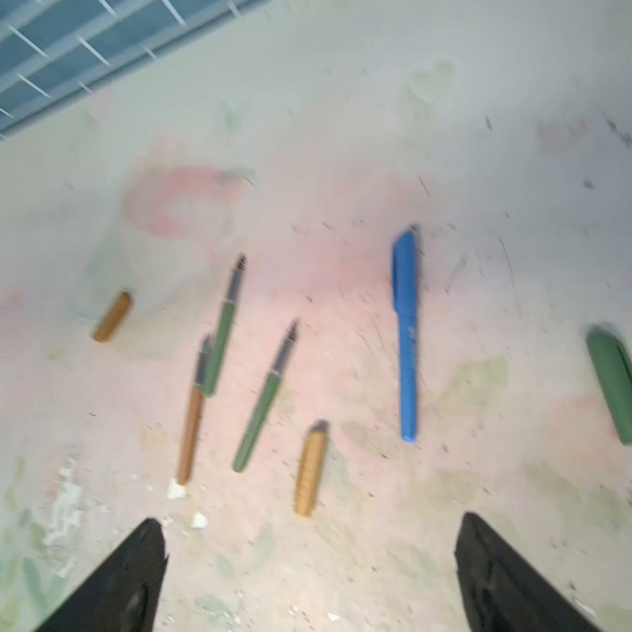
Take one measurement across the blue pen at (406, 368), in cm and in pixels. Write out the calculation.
Physical span ≈ 13.9 cm
Opposite edges: (403, 233), (408, 441)
Span in the image = √((408 - 403)² + (441 - 233)²) = 208 px
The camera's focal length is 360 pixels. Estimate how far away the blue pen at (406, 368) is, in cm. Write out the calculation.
Distance from the camera = focal length × physical span / span in the image = 360 × 13.9 / 208 = 24.1 cm
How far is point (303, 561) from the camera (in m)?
0.265
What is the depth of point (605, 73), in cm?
23.8
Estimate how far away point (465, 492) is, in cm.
22.8
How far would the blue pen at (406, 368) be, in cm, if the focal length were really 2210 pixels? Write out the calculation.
Distance from the camera = focal length × physical span / span in the image = 2210 × 13.9 / 208 = 147.7 cm
